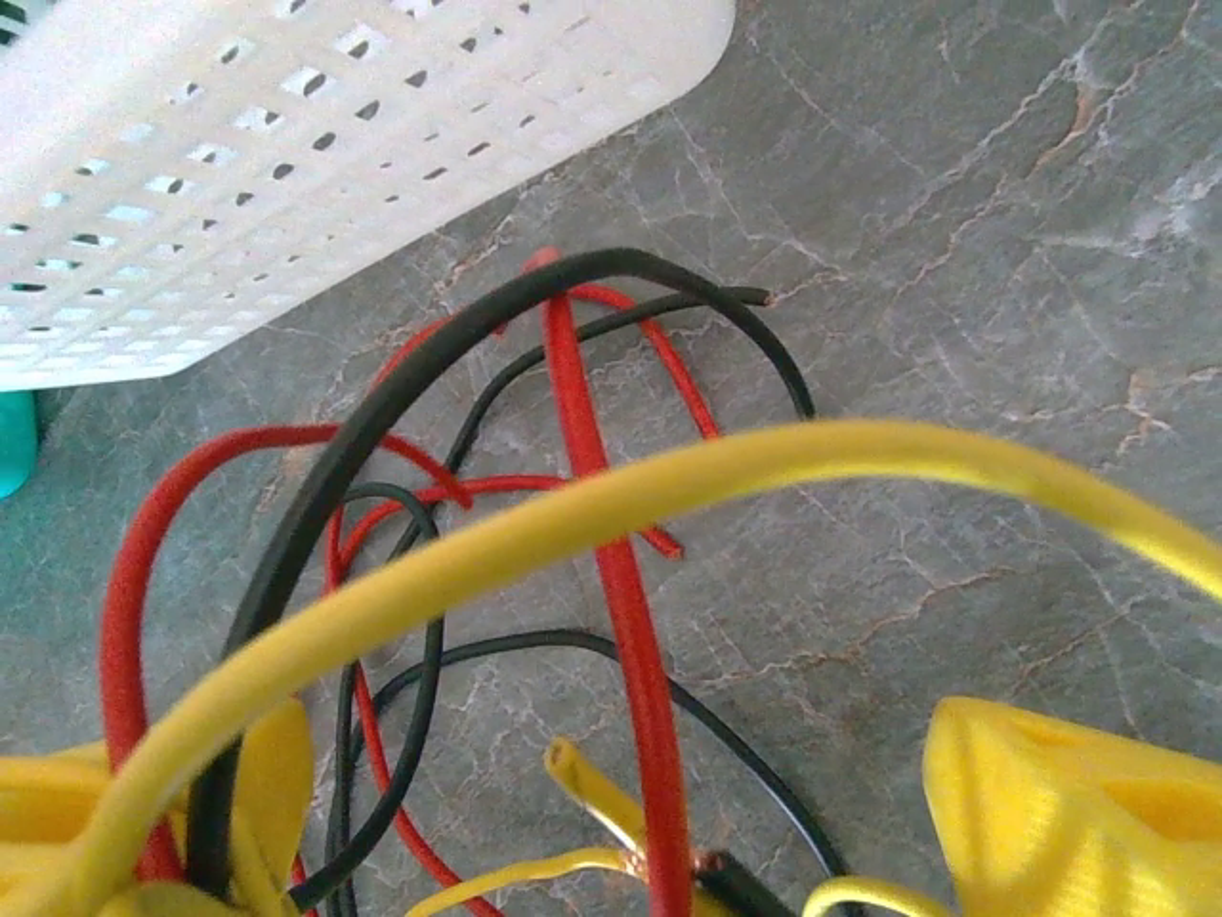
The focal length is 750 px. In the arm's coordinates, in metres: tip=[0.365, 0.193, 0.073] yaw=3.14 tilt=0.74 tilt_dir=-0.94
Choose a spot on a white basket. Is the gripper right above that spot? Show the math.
White basket: at (210, 161)
Where the gripper would land: (762, 667)
Gap right in the picture ≈ -0.057 m
Gap up in the picture ≈ 0.081 m
Picture right, in the arm's axes = (cos(yaw), sin(yaw)) = (cos(3.14), sin(3.14)) = (-1.000, 0.002)
Picture up, in the arm's axes = (-sin(yaw), cos(yaw)) = (-0.002, -1.000)
Move = gap right · picture right + gap up · picture up = -0.057 · (-1.000, 0.002) + 0.081 · (-0.002, -1.000) = (0.057, -0.081) m
Target = tip + move = (0.365, 0.193) + (0.057, -0.081) = (0.422, 0.112) m
Distance to move = √(0.057² + (-0.081)²) = 0.099 m
Lined up (within 0.02 m)? 0.099 ≥ 0.02, so no
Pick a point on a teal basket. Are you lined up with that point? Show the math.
Teal basket: at (20, 430)
Where the gripper would land: (762, 667)
Gap right in the picture ≈ -0.254 m
Gap up in the picture ≈ 0.063 m
Picture right, in the arm's axes = (cos(yaw), sin(yaw)) = (cos(3.14), sin(3.14)) = (-1.000, 0.002)
Picture up, in the arm's axes = (-sin(yaw), cos(yaw)) = (-0.002, -1.000)
Move = gap right · picture right + gap up · picture up = -0.254 · (-1.000, 0.002) + 0.063 · (-0.002, -1.000) = (0.254, -0.064) m
Target = tip + move = (0.365, 0.193) + (0.254, -0.064) = (0.619, 0.129) m
Distance to move = √(0.254² + (-0.064)²) = 0.262 m
Lined up (within 0.02 m)? 0.262 ≥ 0.02, so no
